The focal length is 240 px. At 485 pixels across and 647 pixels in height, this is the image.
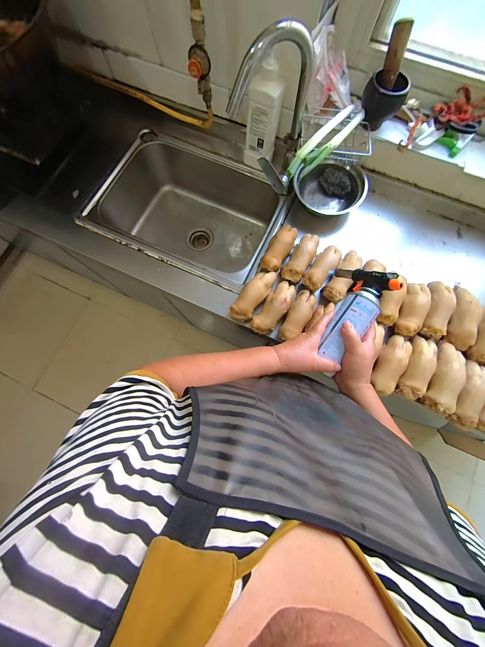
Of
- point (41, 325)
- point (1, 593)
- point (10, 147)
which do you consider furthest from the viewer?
point (41, 325)

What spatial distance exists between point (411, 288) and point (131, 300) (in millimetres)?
1347

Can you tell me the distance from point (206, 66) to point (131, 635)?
890 millimetres

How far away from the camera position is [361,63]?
2.006 feet

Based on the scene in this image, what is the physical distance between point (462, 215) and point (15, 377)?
6.693ft

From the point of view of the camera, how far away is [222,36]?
0.58 metres

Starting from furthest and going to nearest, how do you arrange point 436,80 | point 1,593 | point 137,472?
point 436,80 > point 137,472 > point 1,593

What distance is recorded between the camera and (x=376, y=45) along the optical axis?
0.58 meters

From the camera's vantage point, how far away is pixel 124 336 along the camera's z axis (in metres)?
1.39

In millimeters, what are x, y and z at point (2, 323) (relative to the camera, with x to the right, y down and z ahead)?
(-1310, 1, 1282)

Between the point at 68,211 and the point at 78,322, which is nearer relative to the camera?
the point at 68,211

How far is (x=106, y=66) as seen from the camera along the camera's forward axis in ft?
2.49

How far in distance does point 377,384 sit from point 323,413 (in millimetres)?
340

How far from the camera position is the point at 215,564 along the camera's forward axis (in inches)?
5.26

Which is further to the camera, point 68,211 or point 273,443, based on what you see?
point 68,211

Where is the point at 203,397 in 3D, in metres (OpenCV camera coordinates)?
(-0.044, 0.085, 0.269)

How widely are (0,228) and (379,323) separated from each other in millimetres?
1761

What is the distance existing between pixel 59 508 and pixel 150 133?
102.1 centimetres

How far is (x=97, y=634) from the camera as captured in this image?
11.4 cm

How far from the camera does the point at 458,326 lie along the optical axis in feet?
2.00

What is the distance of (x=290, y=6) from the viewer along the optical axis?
48.4cm

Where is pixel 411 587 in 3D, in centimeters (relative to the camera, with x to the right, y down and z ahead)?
(11.4, 17.8, 15.8)

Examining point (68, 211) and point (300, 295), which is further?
point (68, 211)
